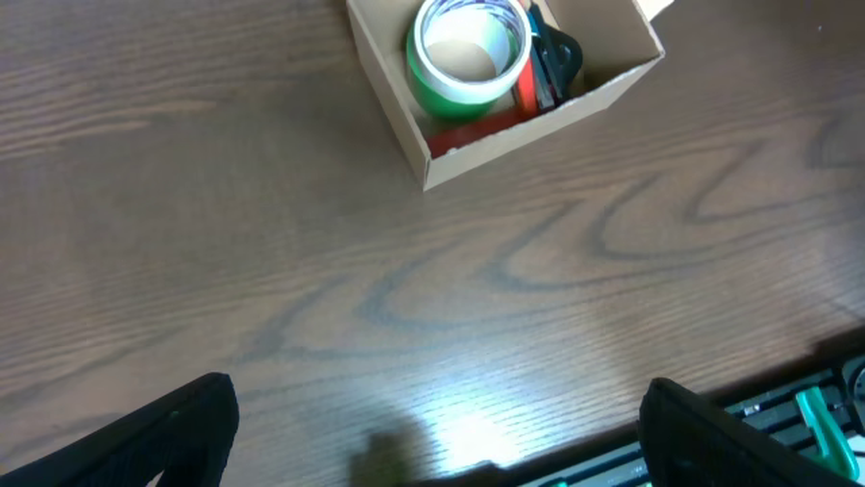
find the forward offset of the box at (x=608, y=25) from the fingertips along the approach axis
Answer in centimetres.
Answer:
Roughly 31.2 cm
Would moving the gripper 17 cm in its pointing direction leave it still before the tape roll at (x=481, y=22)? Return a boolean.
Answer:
True
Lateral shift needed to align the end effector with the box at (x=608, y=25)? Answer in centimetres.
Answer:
Right: 13.6 cm
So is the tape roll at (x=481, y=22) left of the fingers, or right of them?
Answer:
Right
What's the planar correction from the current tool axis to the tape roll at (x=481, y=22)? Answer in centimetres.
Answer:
Right: 3.8 cm, up: 7.8 cm
